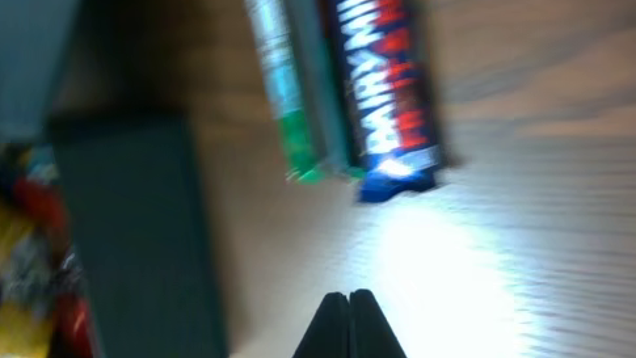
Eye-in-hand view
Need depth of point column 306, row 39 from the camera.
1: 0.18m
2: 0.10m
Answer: 1
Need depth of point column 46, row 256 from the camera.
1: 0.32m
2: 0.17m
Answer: 1
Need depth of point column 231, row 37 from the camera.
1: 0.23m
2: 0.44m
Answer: 1
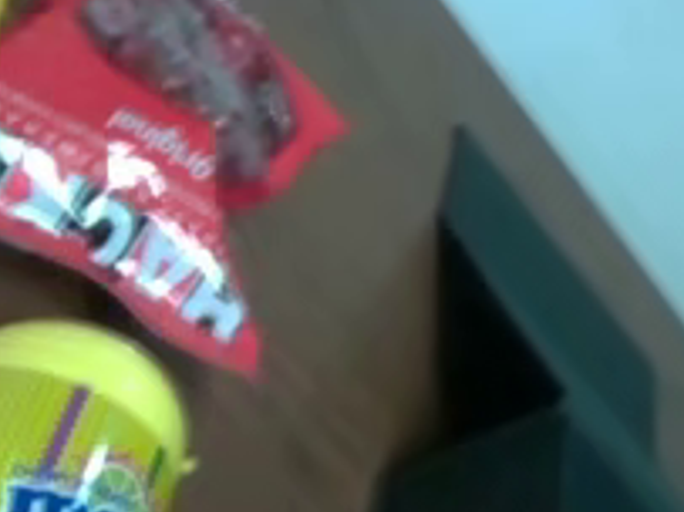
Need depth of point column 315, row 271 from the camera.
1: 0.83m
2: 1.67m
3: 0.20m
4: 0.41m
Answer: 4
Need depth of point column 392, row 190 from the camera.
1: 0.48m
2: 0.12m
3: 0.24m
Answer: 1
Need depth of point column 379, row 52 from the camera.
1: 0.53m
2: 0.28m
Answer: 1
